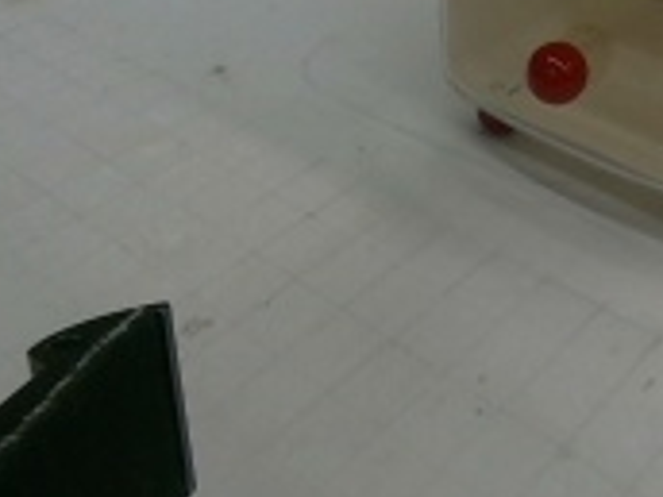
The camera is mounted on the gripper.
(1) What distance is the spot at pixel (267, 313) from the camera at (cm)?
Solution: 24.7 centimetres
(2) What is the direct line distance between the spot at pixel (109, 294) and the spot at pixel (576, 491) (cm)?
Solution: 14.7 centimetres
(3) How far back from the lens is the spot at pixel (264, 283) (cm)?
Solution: 25.6 centimetres
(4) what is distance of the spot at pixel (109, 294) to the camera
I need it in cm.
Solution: 26.0 centimetres
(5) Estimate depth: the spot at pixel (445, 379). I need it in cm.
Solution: 21.9 centimetres
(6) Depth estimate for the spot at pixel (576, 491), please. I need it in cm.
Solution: 18.8 centimetres
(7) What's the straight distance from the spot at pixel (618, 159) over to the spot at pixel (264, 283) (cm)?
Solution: 11.2 centimetres
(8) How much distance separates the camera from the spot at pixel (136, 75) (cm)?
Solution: 36.0 centimetres
